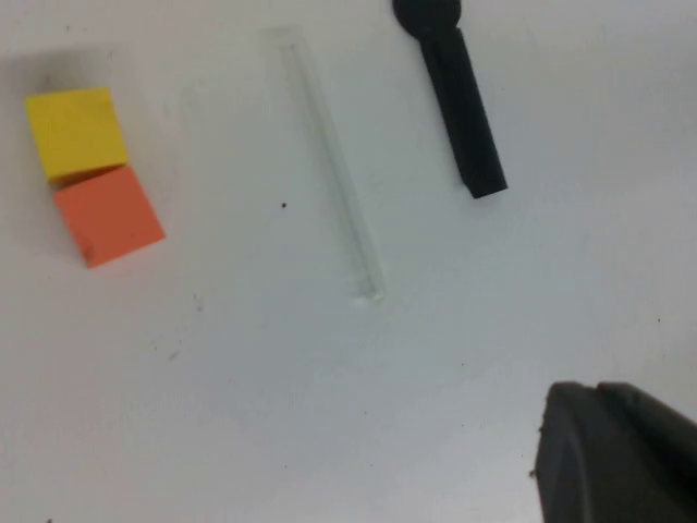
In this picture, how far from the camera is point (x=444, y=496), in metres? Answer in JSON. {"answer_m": 0.366}
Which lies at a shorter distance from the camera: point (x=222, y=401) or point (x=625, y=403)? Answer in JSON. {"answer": "point (x=625, y=403)"}
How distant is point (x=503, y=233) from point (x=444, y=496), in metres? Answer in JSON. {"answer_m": 0.152}
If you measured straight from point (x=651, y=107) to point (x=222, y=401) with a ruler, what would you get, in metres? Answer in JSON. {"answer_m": 0.314}
